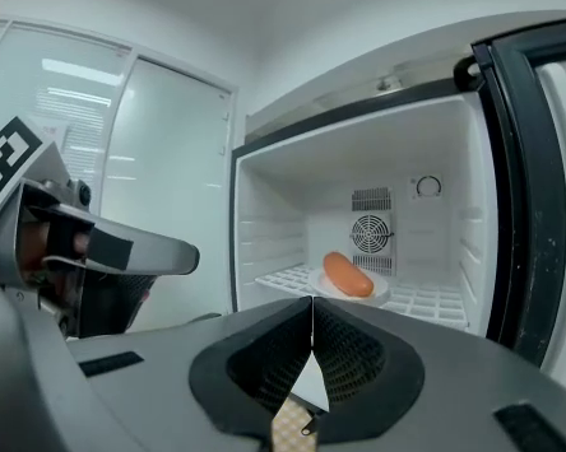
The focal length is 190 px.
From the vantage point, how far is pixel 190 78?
1.305 m

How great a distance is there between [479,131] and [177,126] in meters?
1.695

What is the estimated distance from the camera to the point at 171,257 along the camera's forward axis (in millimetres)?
124

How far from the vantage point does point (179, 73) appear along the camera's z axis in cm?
123.1

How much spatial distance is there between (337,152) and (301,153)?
0.057 metres

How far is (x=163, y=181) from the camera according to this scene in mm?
1276

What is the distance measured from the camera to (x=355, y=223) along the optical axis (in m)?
0.399

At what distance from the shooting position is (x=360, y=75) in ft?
3.398

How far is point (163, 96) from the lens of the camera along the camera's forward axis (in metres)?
1.189

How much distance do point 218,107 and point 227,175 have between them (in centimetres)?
62.4

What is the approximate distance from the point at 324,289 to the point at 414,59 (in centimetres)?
144.7

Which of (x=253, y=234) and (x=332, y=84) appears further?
(x=332, y=84)

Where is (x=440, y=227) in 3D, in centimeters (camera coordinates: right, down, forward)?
(28.2, 0.9, 27.9)

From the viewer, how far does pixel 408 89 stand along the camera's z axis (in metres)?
0.142

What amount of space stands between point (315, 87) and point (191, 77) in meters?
1.054

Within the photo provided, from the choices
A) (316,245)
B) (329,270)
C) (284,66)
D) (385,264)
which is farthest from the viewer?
(284,66)

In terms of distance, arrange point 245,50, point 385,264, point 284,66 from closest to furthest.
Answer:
1. point 385,264
2. point 284,66
3. point 245,50

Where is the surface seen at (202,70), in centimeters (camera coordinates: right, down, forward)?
(-75.2, -130.5, 132.8)

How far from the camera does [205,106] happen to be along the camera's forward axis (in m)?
1.442

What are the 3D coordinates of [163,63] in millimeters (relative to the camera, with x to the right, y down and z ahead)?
(-985, -1215, 1100)

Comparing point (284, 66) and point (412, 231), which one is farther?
point (284, 66)

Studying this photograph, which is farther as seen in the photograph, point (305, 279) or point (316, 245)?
point (316, 245)

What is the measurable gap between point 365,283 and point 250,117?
6.340 ft
